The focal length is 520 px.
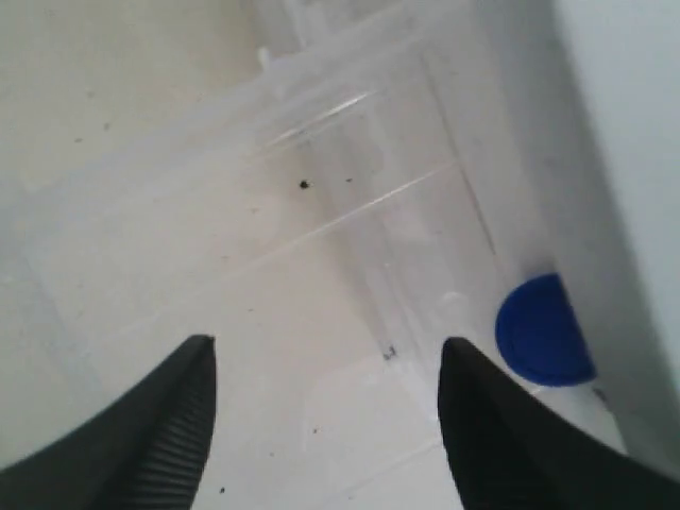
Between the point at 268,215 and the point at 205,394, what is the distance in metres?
0.183

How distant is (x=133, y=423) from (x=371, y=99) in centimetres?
24.0

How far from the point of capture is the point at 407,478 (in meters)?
0.309

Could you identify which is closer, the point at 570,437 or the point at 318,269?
the point at 570,437

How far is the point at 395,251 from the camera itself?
299 millimetres

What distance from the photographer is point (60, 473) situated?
0.214ft

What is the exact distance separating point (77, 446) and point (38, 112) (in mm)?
242

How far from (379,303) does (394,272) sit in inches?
0.77

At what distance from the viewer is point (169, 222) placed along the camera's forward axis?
0.279 m

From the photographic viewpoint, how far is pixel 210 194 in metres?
0.281

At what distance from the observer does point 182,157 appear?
0.277 metres

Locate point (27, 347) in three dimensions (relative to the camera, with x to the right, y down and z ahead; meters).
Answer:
(-0.161, 0.059, 0.274)

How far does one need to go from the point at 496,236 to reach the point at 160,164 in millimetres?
193

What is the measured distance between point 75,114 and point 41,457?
0.778 feet

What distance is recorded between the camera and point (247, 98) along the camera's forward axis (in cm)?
27.9

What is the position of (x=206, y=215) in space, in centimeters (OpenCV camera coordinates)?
(-7.1, -1.0, 28.2)

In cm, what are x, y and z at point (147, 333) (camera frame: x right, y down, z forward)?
(-10.3, 5.3, 28.2)

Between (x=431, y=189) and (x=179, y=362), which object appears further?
(x=431, y=189)

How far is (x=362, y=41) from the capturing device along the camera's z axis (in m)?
0.285

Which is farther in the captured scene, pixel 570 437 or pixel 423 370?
pixel 423 370

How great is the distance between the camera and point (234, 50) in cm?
27.6
